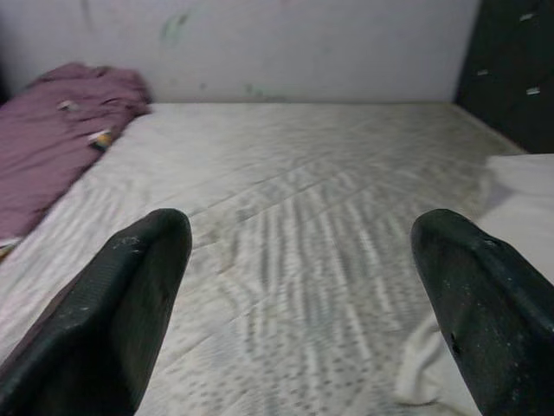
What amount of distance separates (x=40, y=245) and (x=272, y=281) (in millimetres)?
452

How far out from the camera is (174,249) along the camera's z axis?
0.091m

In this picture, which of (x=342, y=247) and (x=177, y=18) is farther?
(x=177, y=18)

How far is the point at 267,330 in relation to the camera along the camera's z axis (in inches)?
20.05

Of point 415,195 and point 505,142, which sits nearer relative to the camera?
point 415,195

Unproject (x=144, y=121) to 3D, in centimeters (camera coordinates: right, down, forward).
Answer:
(-46.6, -29.5, 121.6)

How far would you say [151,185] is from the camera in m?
0.854

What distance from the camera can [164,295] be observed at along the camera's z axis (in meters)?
0.085

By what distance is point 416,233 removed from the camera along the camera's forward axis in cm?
9.9

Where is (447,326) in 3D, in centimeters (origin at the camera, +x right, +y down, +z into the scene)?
(3.9, 2.8, 8.3)

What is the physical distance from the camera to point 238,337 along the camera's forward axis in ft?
1.639

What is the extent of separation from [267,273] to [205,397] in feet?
0.735

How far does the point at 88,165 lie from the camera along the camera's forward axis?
93.5 cm

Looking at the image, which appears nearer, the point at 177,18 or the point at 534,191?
the point at 534,191

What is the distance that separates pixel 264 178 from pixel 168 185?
0.769ft

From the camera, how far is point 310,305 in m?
0.547

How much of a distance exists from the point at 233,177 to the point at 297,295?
414 millimetres
